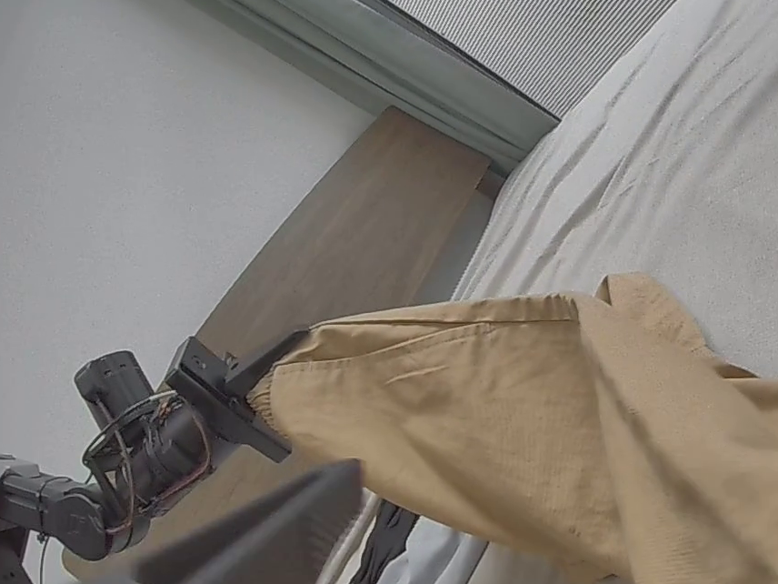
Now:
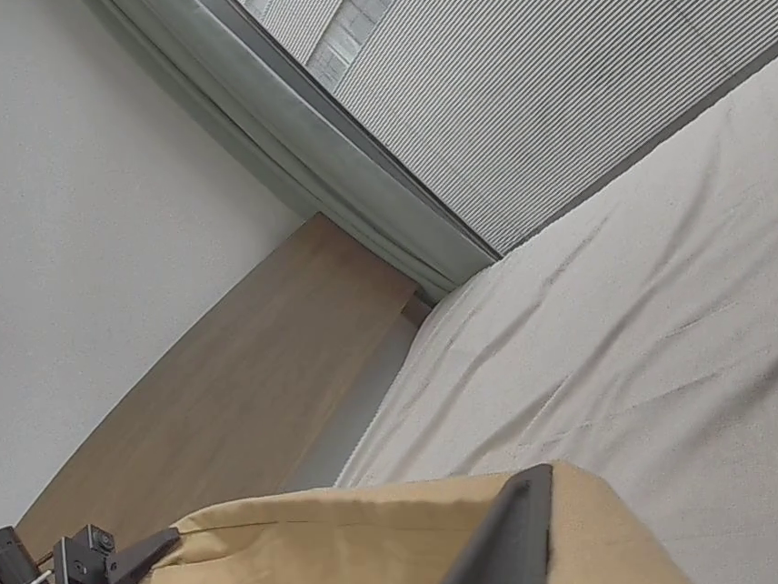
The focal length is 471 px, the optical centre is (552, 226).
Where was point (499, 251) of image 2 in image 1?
[561, 114]
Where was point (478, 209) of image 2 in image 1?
[538, 84]
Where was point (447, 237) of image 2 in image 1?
[512, 105]
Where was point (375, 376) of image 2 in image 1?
[462, 240]
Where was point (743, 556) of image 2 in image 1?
out of view
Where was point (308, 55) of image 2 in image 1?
out of view
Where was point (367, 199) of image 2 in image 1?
[433, 82]
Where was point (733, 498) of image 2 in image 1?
out of view
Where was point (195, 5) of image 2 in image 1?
out of view
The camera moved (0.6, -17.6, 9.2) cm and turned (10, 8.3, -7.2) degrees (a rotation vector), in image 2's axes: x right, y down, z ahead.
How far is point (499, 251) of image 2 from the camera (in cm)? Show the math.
Same point in image 1: (561, 114)
Lens distortion: small
Without the rotation = (561, 114) rotated by (-10, -8.3, 7.2) degrees = (502, 195)
Parallax in y = 195 - 251 = -56 px
Pixels from centre = 195 - 226 = -31 px
Depth = (focal length · move down - pixels from centre · move ahead) / parallax = (471 · (-17.6) - (-31) · 9.2) / (-56) = (-8289.6 - (-285.2)) / (-56) = -8004.4 / (-56) = 142.9 cm
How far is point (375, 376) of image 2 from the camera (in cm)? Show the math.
Same point in image 1: (462, 240)
Lens distortion: too large to triangulate
Depth by eye ≈ 118.9 cm
